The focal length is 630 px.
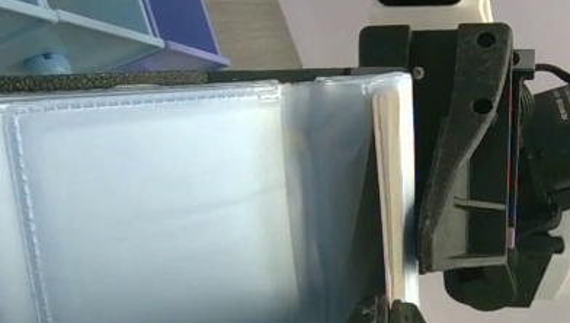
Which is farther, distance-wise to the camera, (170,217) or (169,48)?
(169,48)

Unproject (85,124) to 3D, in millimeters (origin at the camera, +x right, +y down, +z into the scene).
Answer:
(-40, -7, 141)

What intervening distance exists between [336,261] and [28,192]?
0.241 feet

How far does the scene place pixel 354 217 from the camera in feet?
0.543

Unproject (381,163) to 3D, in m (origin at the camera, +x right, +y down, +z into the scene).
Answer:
(0.026, 0.001, 0.165)

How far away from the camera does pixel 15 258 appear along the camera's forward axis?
0.135 meters

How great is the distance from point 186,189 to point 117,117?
0.022 meters

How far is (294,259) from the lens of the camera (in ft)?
0.528

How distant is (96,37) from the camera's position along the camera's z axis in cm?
30.4

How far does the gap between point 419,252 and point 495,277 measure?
0.194 metres

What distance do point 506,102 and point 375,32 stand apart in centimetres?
6.3

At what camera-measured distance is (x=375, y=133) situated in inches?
6.43

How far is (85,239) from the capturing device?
0.140 meters

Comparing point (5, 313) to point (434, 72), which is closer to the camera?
point (5, 313)

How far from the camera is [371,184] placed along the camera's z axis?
16.5 centimetres

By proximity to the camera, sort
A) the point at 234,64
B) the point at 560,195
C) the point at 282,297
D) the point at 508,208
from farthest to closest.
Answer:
the point at 234,64 > the point at 560,195 > the point at 508,208 > the point at 282,297

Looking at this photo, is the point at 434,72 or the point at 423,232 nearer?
the point at 423,232

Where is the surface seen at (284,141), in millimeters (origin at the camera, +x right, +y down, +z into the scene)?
(0, -5, 160)

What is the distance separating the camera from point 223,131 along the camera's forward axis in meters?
0.154

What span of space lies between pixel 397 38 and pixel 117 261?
0.168 meters

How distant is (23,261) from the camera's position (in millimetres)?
136

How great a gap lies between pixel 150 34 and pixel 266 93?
19.8 cm

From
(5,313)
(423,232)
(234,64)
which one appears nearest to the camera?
(5,313)
